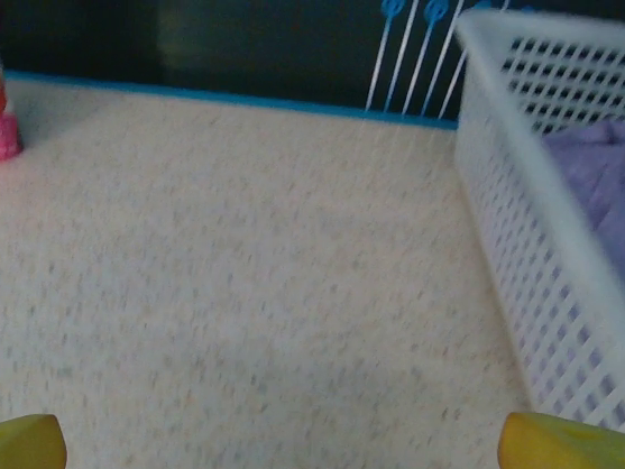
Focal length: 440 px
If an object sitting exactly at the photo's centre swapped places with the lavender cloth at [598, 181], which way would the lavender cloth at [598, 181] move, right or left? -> left
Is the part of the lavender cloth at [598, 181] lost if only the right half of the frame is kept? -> no
